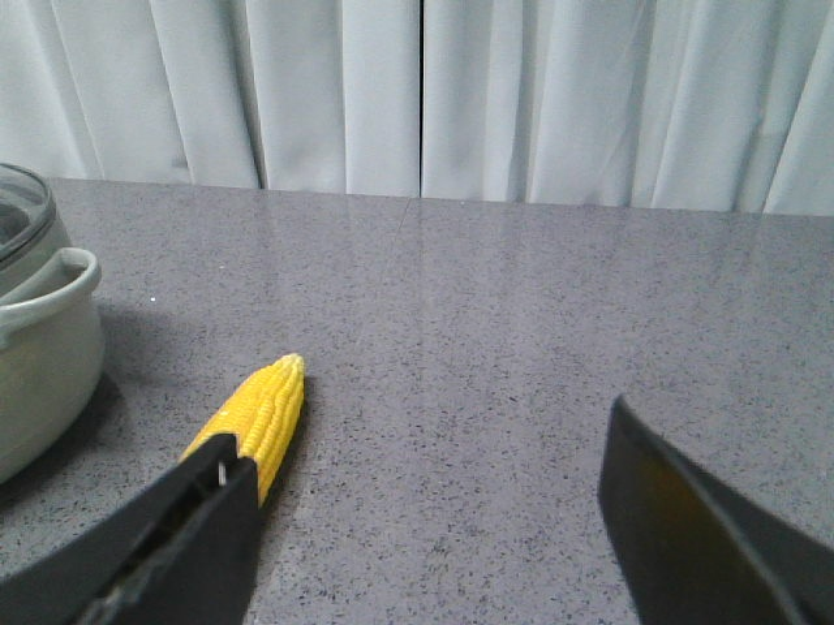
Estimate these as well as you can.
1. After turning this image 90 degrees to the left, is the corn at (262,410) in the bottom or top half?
bottom
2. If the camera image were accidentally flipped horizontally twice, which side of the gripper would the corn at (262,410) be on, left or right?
left
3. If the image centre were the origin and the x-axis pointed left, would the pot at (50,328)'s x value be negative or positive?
positive
